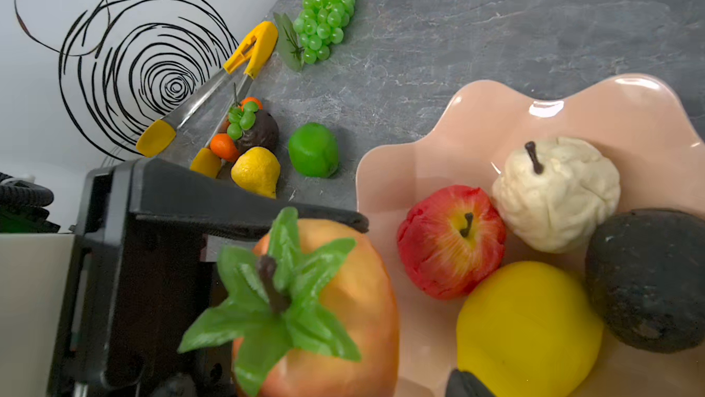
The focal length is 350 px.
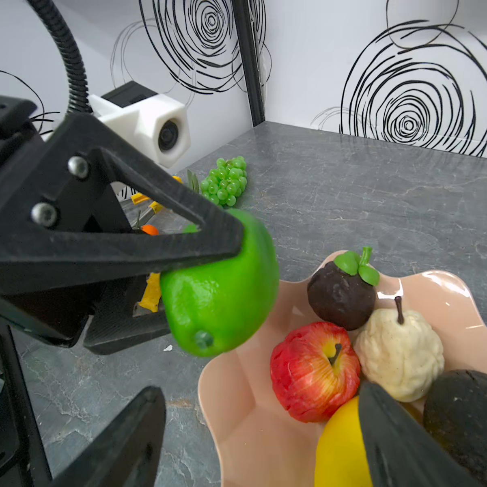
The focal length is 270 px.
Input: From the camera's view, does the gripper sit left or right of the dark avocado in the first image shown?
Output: Left
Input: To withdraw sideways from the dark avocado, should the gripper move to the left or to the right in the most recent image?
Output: Left
